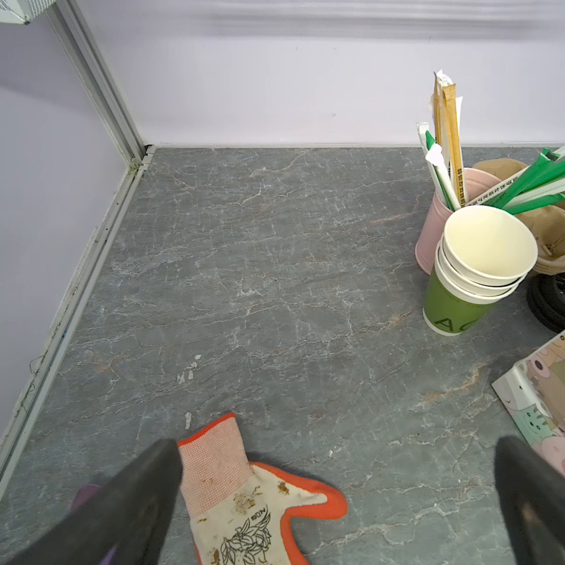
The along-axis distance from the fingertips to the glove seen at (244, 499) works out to 115 mm.
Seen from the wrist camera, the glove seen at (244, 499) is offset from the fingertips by 78 mm to the left.
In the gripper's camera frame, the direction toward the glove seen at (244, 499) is down.
